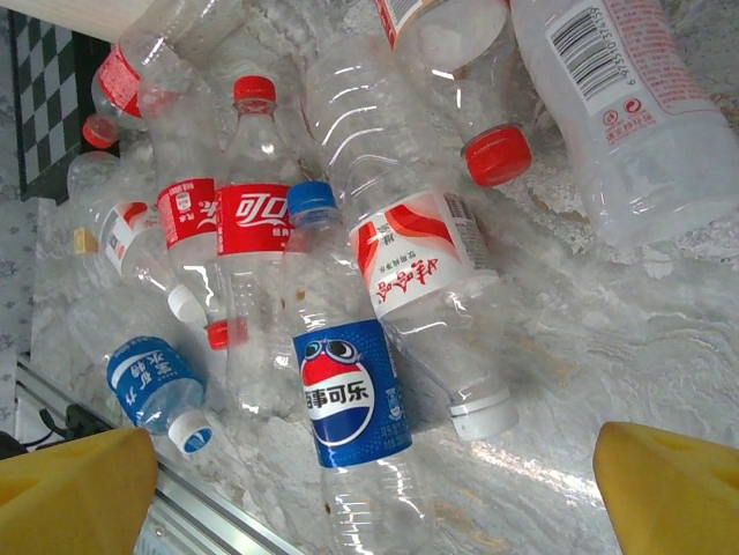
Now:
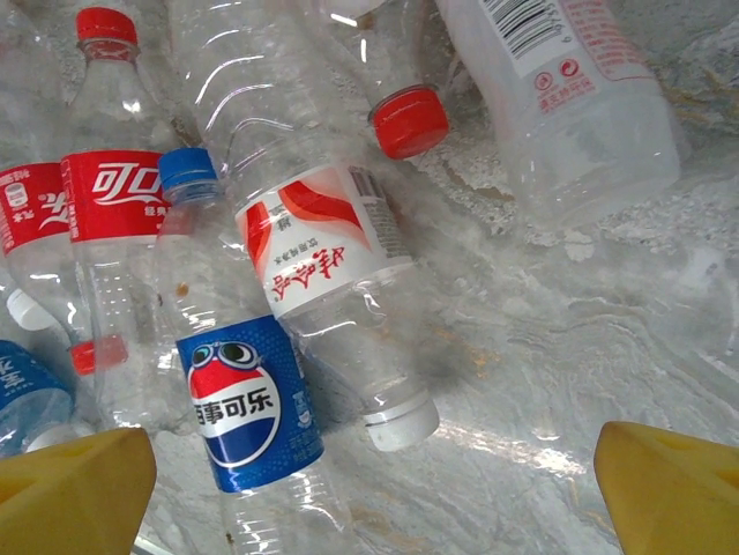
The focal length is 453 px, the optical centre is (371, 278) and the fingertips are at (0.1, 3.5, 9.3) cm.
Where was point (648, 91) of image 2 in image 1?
[710, 122]
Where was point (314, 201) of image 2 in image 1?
[414, 221]
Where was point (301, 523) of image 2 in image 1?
[391, 512]
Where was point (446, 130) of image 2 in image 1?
[529, 161]
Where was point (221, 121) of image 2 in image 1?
[341, 159]
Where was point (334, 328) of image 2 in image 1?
[427, 328]
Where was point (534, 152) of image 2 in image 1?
[602, 176]
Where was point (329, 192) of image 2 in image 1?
[426, 213]
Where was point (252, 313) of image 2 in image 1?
[354, 318]
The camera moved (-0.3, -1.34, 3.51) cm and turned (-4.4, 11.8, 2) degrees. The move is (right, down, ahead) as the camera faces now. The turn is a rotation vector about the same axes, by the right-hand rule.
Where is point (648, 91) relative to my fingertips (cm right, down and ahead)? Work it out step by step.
Same point in image 1: (710, 122)
Lens distortion: small
Corrected for the turn = (710, 122) rotated by (4.4, -11.8, -2) degrees = (584, 94)
Shift in x = 584 - 648 = -64 px
Pixels from centre = 584 - 371 = 213 px
Depth = (focal length * move right - pixels from centre * move ahead) / shift = (453 * (-0.3) - 213 * 3.51) / (-64) = (-135.9 - 747.63) / (-64) = -883.53 / (-64) = 13.8 cm
Right of the camera ~ 8.6 cm
Down from the camera ~ -5.8 cm
Offset = (right, down, depth) - fingertips = (8.6, -5.8, 13.8) - (0.1, 3.5, 9.3) = (8.5, -9.3, 4.5) cm
Is that point where the fingertips would close? no
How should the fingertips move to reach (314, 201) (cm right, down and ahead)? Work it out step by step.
Same point in image 1: (414, 221)
Lens distortion: small
Corrected for the turn = (414, 221) rotated by (4.4, -11.8, -2) degrees = (318, 185)
Shift in y = 185 - 201 = -16 px
Pixels from centre = 185 - 278 = -93 px
Depth = (focal length * move down - pixels from centre * move ahead) / shift = (453 * (-1.34) - (-93) * 3.51) / (-16) = (-607.02 - (-326.43)) / (-16) = -280.59 / (-16) = 17.5 cm
Right of the camera = (x - centre x) * depth / focal length = (314 - 371) * 17.5 / 453 = -2.2 cm
Down from the camera = (y - centre y) * depth / focal length = (201 - 278) * 17.5 / 453 = -3.0 cm
Offset = (right, down, depth) - fingertips = (-2.2, -3.0, 17.5) - (0.1, 3.5, 9.3) = (-2.3, -6.5, 8.2) cm
Is that point where the fingertips would close? no
